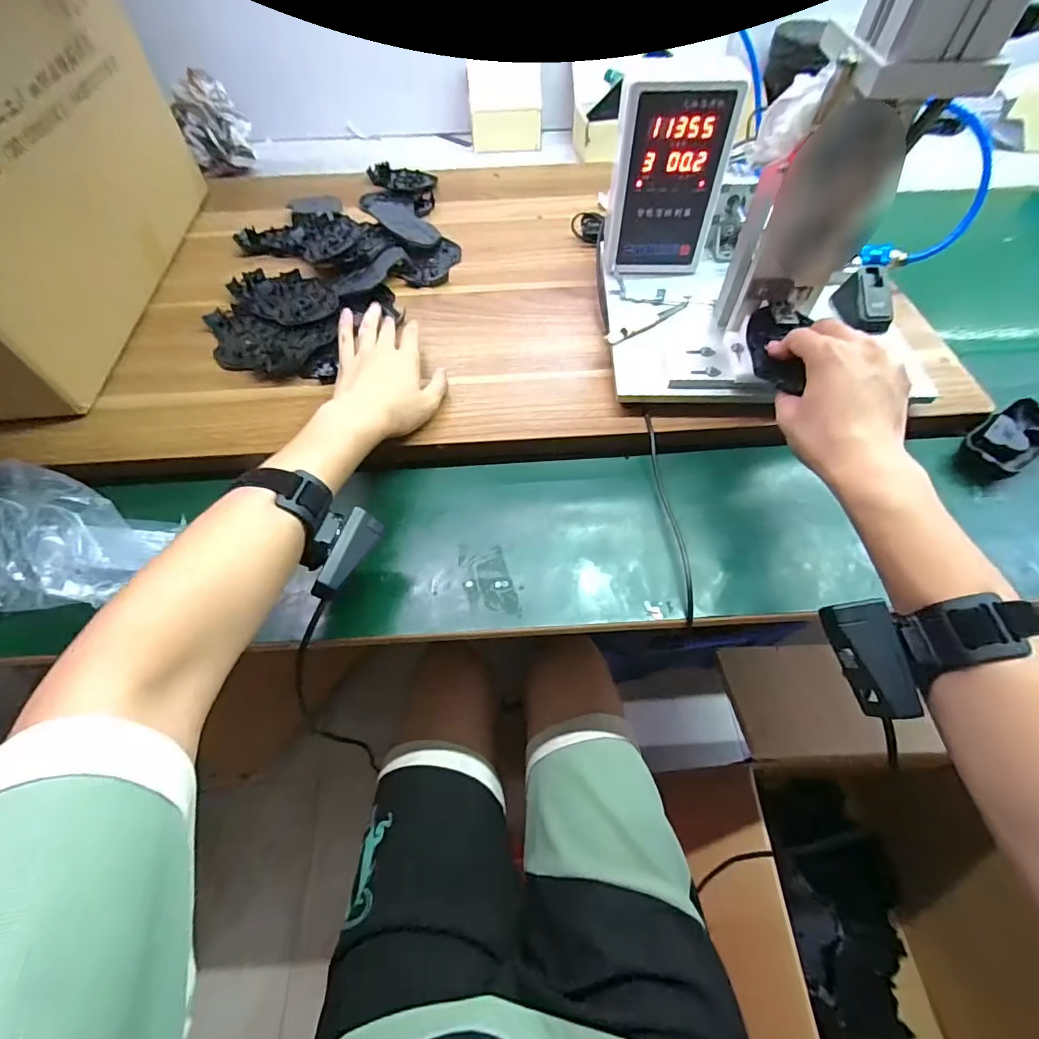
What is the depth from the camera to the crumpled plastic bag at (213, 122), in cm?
78.8
